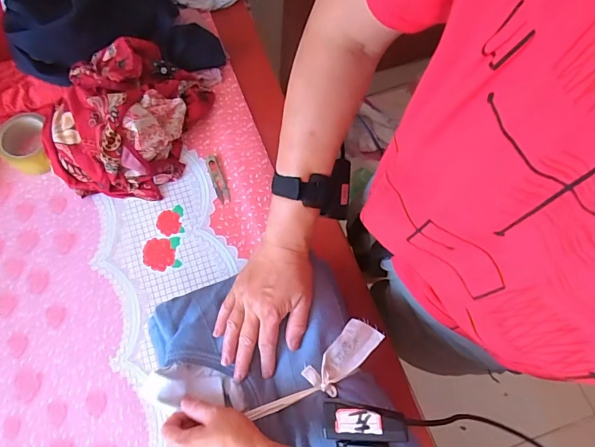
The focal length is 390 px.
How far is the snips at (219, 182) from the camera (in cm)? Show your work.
Edges: (209, 155), (226, 203)
Actual size ~ 8.9 cm
Size in the image = sqrt((226 - 209)**2 + (203 - 155)**2) = 51 px
Distance from the camera = focal length * actual size / size in the image = 390 * 8.9 / 51 = 68.1 cm
